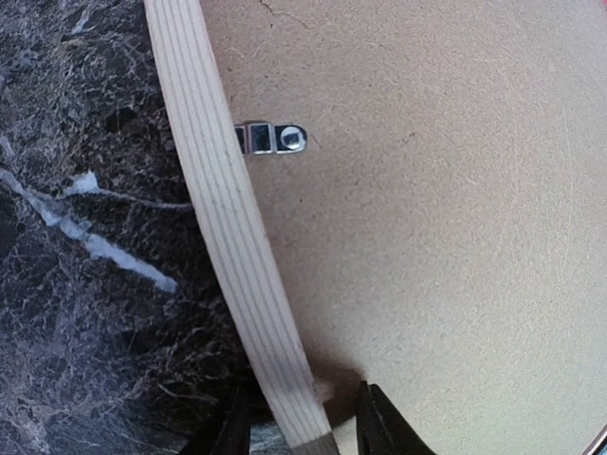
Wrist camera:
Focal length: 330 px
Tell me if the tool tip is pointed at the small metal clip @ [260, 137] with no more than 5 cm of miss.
No.
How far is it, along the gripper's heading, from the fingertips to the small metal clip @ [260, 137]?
2.9 cm.
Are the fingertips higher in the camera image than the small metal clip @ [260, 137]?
No.
